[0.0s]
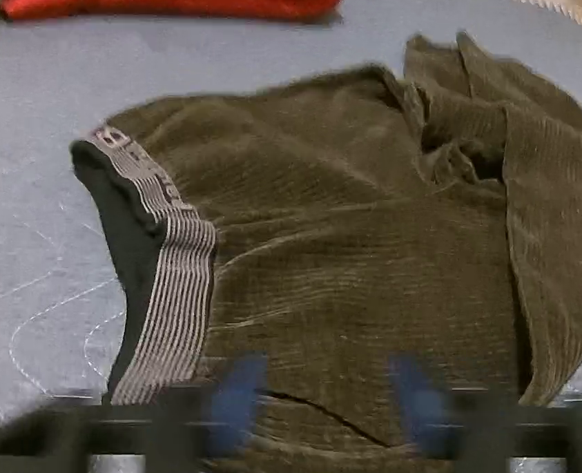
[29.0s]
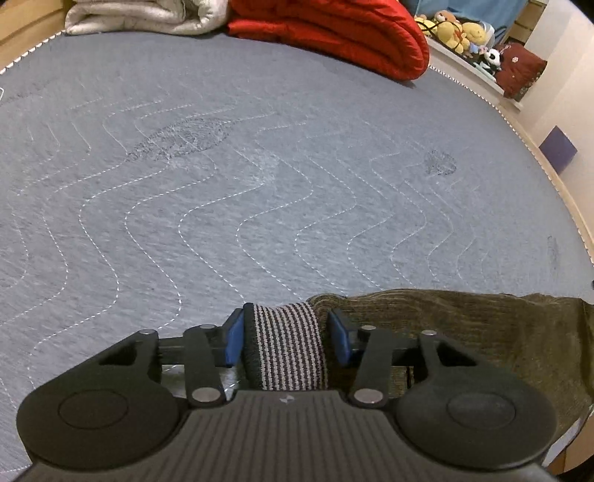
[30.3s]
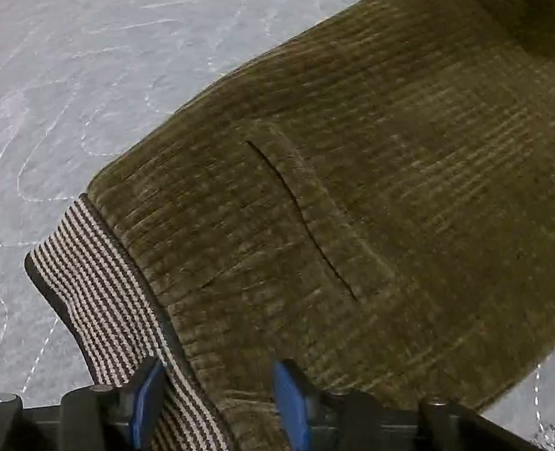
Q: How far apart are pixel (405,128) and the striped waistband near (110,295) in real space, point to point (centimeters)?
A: It's about 16.7 centimetres.
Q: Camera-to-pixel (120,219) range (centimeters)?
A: 17.9 centimetres from the camera.
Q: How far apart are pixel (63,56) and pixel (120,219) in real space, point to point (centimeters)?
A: Best guess: 28.5 centimetres.
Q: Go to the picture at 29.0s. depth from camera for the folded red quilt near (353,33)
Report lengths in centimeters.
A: Roughly 57.0 centimetres.
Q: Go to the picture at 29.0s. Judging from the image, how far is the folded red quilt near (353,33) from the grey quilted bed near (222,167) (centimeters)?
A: 59.6 centimetres
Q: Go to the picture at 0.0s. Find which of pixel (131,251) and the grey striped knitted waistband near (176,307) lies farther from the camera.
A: The more distant is pixel (131,251).
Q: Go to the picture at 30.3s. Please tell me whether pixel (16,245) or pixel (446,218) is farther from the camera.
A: Pixel (16,245) is further away.
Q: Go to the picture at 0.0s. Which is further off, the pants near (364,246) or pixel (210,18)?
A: It's pixel (210,18).
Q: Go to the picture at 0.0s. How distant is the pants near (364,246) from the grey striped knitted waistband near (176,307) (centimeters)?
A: Close to 15.3 centimetres.
